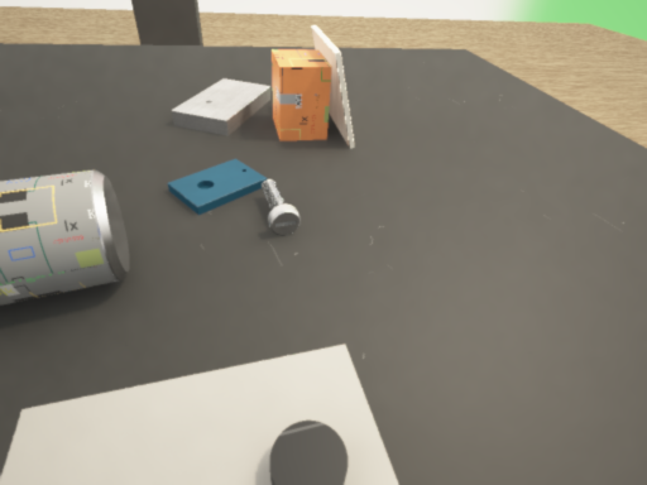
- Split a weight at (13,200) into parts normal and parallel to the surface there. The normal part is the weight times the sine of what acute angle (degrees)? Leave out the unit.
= 73
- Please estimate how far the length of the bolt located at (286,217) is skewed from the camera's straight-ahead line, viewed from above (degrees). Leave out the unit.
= 23
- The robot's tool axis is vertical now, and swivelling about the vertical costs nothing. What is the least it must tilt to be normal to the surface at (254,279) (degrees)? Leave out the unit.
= 0
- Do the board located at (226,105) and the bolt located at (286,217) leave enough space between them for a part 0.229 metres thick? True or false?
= false
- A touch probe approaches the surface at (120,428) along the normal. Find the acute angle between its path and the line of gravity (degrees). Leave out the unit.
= 0
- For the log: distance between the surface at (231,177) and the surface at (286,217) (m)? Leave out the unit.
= 0.083
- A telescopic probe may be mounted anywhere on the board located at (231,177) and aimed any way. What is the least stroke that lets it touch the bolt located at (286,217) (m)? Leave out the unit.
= 0.013
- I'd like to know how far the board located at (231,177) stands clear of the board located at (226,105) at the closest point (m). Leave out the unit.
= 0.066
